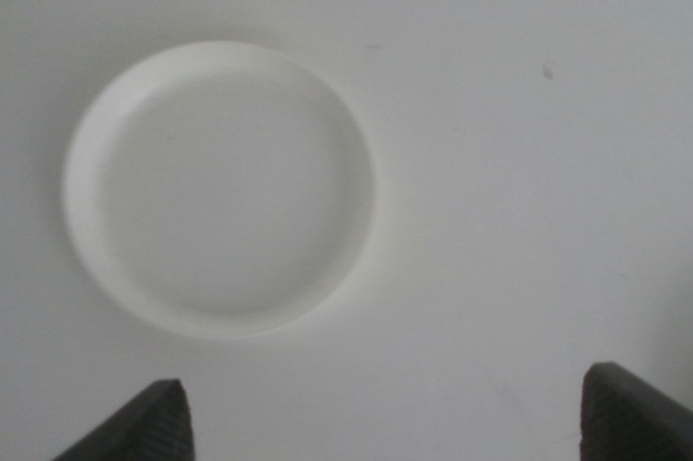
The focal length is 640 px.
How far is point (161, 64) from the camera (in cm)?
40.4
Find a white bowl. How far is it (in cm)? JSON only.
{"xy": [218, 184], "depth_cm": 39.1}
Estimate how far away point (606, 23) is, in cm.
43.4
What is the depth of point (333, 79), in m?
0.409
